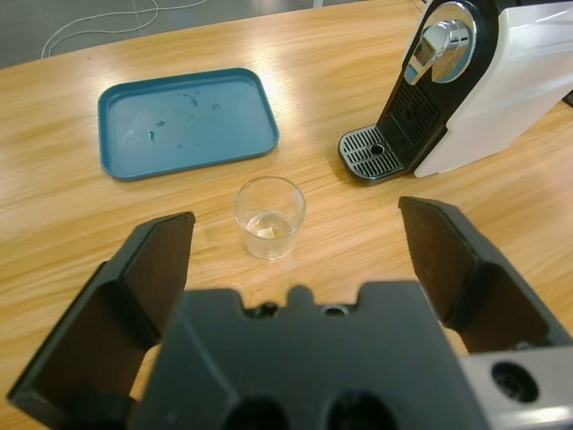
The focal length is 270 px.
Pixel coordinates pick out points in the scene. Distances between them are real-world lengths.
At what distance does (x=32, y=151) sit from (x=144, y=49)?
0.237 metres

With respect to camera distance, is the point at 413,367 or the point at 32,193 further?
the point at 32,193

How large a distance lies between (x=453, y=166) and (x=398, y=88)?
150 millimetres

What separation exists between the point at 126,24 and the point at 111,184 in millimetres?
1816

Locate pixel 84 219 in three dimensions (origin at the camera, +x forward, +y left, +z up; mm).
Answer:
(325, 256, 15)

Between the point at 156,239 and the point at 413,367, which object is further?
the point at 156,239

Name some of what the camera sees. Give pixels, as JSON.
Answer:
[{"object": "clear glass", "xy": [269, 215]}]

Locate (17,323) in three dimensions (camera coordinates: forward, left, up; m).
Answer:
(0.277, 0.297, -0.098)

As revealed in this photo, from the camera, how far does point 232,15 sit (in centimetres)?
164.1

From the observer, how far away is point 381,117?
1.218 feet

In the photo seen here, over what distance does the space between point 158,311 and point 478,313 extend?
0.098 meters

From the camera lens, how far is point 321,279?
0.324 metres

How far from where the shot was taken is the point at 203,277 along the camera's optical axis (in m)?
0.313

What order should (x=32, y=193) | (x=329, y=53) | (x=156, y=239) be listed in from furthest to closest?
1. (x=329, y=53)
2. (x=32, y=193)
3. (x=156, y=239)

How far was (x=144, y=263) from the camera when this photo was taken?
3.26 inches

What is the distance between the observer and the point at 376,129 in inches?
15.21

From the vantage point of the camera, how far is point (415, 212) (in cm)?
10.5

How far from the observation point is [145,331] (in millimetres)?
83
